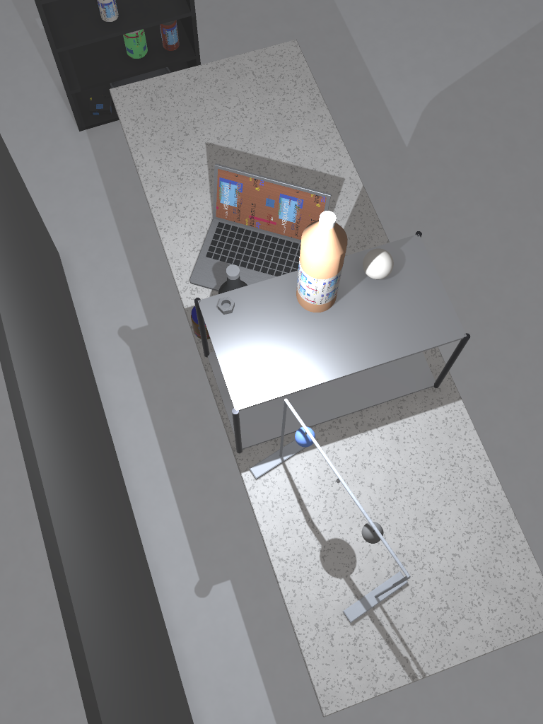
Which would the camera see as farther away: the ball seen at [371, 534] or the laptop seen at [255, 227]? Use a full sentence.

When the ball seen at [371, 534] and the laptop seen at [255, 227] are compared by camera distance, the farther is the laptop.

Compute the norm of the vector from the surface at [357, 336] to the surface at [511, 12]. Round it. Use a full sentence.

The surface at [357, 336] and the surface at [511, 12] sit about 249 cm from each other.

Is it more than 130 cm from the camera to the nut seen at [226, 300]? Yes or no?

Yes

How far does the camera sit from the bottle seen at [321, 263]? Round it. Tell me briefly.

The bottle seen at [321, 263] sits 148 cm from the camera.

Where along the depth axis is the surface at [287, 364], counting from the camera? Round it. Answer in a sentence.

The distance from the camera to the surface at [287, 364] comes out to 164 cm.

